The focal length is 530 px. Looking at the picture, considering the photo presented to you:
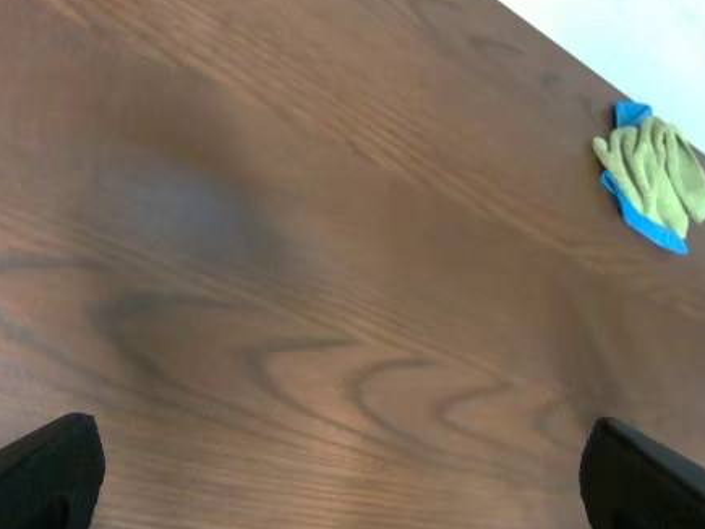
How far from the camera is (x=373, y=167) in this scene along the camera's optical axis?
0.524 m

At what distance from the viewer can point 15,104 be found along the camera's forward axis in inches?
14.05

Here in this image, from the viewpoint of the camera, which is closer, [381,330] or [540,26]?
[381,330]

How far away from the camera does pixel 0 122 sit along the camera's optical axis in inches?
13.74

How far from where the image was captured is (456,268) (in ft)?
1.812

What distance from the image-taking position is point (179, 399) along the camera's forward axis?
370mm

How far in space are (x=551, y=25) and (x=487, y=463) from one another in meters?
0.637

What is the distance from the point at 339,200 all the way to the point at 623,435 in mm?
419

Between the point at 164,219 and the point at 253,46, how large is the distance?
19.5cm

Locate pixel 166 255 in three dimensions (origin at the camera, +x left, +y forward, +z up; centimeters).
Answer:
(14.0, 39.0, 0.7)

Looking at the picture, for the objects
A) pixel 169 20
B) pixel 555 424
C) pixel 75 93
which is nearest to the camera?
pixel 75 93

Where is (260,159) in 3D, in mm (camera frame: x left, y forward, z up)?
(81, 455, 91)

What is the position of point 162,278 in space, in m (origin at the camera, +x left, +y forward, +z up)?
(0.140, 0.384, -0.010)

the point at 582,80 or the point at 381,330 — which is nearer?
the point at 381,330

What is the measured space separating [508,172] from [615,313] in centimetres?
23.7

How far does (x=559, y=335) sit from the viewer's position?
0.618m

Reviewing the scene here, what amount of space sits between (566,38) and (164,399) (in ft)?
2.537

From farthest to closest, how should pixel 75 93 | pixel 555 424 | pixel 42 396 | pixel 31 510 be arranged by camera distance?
pixel 555 424
pixel 75 93
pixel 42 396
pixel 31 510

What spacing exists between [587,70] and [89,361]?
2.640ft

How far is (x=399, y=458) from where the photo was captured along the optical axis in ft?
1.502

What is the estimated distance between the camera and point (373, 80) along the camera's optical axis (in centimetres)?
55.6

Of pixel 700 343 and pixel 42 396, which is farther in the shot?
pixel 700 343

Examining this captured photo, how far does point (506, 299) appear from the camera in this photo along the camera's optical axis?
0.583 meters
